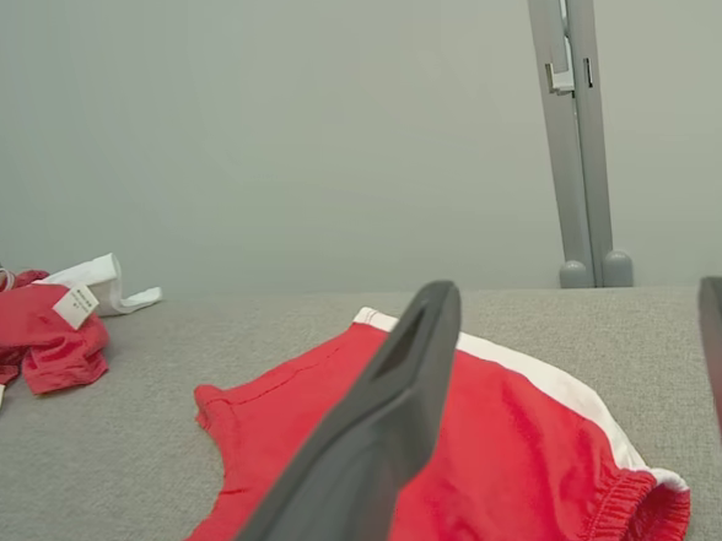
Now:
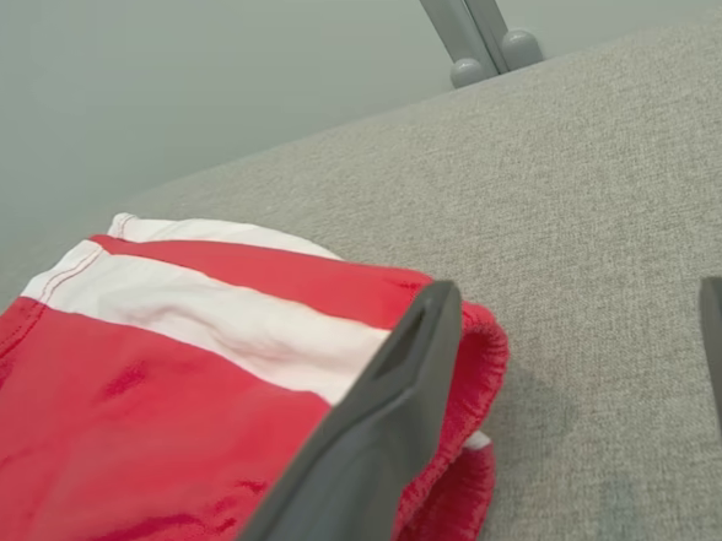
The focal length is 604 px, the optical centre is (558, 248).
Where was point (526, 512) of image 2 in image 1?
[710, 540]
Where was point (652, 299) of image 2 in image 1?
out of view
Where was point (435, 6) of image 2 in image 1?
[565, 218]
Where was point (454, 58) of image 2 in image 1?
[567, 258]
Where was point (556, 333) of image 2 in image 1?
[719, 452]
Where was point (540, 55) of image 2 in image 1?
[634, 276]
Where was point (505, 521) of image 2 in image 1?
out of view
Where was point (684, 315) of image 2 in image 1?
out of view
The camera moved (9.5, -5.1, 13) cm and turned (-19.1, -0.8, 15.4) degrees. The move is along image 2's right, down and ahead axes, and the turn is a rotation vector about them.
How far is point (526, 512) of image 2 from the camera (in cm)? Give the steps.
In image 1: (710, 540)
Lens distortion: small
With the camera's turn undone = (710, 540) rotated by (19.1, 0.8, -15.4) degrees = (747, 276)
Parallax in y = 276 − 512 = -236 px
Pixels from centre = 276 − 248 = 28 px
Depth = (focal length × move down − pixels from centre × move ahead) / parallax = (604 × (-5.1) − 28 × 13) / (-236) = (-3080.4 − 364) / (-236) = -3444.4 / (-236) = 14.6 cm
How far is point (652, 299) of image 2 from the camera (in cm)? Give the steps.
In image 1: out of view, so can't triangulate
Depth by eye ≈ 17.6 cm
